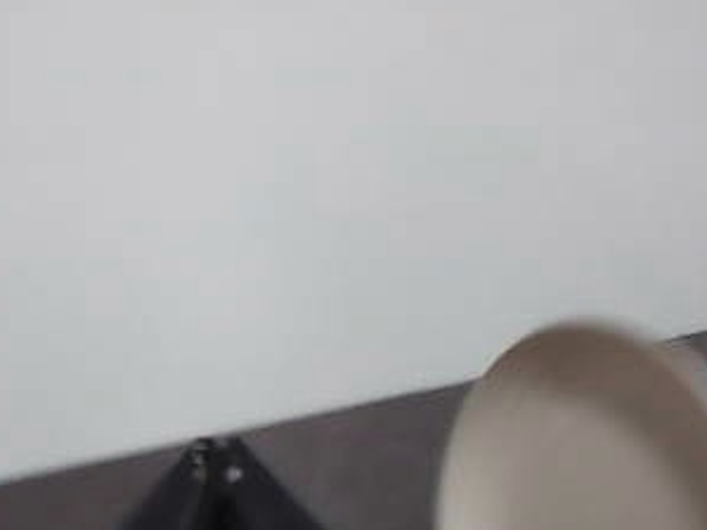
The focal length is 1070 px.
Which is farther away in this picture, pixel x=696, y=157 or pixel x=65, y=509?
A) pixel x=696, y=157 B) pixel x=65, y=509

A

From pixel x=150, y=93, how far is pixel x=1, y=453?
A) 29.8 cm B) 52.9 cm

A

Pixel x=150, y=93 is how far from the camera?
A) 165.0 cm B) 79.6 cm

B

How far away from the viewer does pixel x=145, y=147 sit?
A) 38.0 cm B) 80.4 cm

B

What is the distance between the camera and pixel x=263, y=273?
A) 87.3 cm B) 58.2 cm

A

